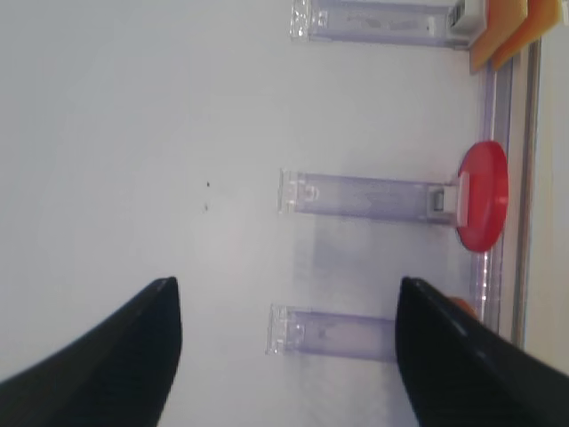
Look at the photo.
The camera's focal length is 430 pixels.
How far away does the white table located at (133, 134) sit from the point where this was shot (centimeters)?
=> I'd estimate 38.5 cm.
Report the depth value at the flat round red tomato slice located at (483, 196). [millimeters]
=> 303 mm, roughly.
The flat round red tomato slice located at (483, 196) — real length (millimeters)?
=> It's about 79 mm long.
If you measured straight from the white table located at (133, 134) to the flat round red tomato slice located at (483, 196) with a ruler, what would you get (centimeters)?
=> It comes to 28.7 cm.
